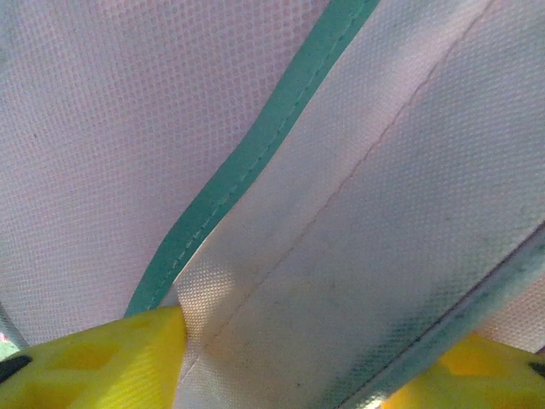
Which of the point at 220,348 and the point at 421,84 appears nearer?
the point at 421,84

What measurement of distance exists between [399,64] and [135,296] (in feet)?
0.316

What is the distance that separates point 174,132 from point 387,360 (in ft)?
0.249

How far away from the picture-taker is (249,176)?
3.28 inches

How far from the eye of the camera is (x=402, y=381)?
0.072 metres

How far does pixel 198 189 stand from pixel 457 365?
0.075m

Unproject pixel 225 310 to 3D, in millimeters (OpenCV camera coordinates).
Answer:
(-12, 28, 87)

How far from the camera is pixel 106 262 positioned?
107 millimetres

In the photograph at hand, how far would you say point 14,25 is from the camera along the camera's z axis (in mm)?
86

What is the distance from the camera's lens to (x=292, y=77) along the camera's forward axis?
76 millimetres

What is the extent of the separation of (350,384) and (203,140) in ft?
0.228

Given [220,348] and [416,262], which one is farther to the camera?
[220,348]

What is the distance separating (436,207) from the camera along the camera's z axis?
0.214ft

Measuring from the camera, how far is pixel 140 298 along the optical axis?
0.335 ft

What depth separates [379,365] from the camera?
73mm

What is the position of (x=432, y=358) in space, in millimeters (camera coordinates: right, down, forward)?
(31, 30, 64)
